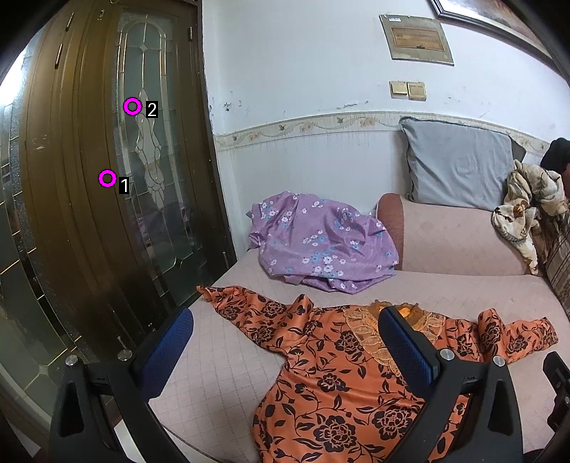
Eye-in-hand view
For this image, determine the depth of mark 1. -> 23.8 inches
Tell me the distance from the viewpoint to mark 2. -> 24.8 inches
